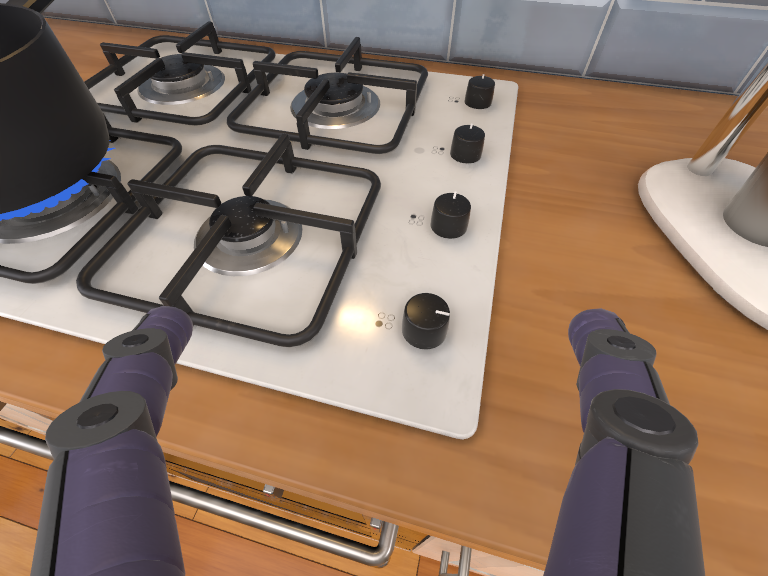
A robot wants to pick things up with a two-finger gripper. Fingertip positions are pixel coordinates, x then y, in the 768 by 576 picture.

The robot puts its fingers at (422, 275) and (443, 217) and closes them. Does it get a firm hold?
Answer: No

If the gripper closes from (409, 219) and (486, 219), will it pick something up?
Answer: Yes

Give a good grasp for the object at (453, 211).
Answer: [[420, 218], [479, 226]]

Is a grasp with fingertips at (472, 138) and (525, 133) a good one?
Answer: No

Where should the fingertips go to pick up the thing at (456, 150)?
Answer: [[442, 147], [490, 154]]

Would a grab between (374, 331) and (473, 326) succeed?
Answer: Yes

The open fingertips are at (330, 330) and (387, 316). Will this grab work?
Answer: No

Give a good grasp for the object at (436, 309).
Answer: [[389, 321], [461, 333]]

